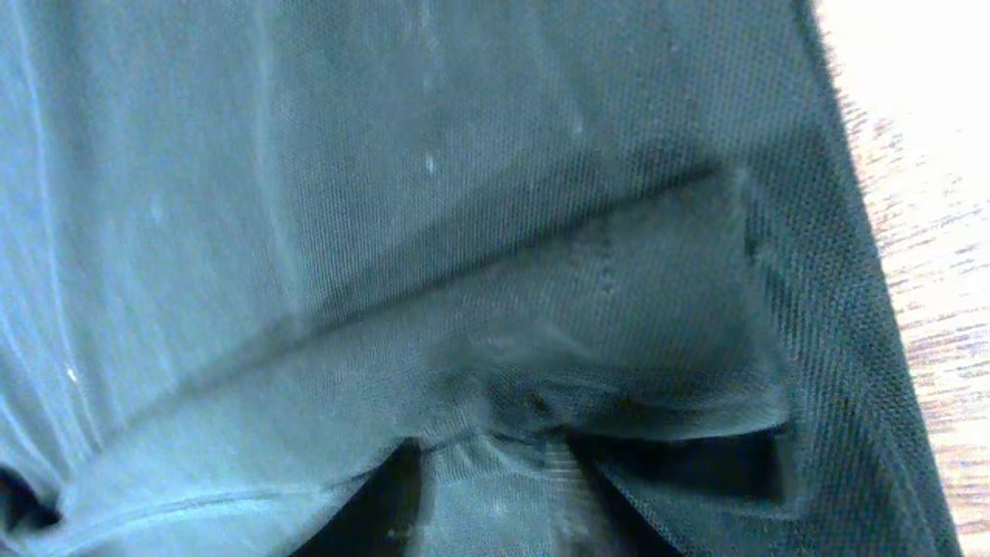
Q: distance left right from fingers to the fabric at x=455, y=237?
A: 0.3 inches left
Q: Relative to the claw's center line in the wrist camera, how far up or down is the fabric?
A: 1.4 inches up
